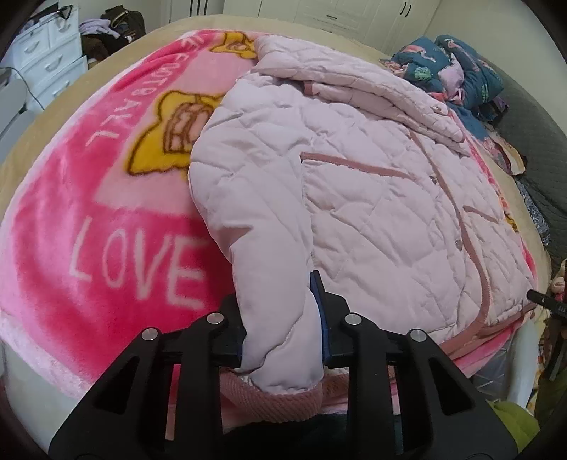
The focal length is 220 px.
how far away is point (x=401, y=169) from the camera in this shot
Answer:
22.5 cm
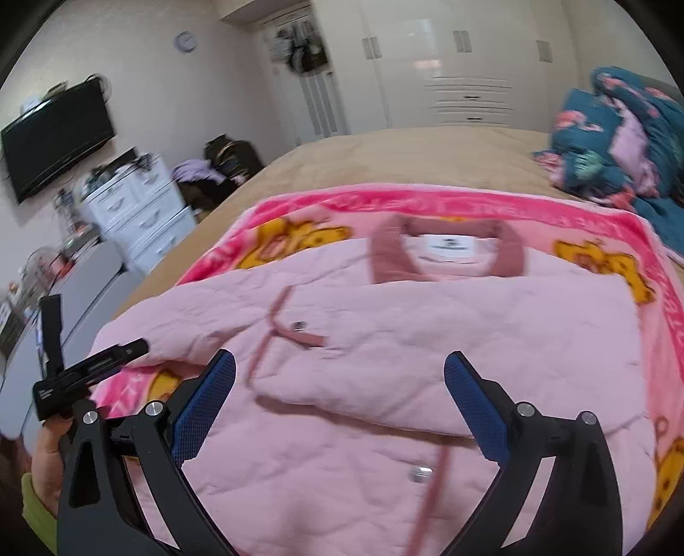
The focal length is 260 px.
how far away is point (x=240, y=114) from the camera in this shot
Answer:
221.9 cm
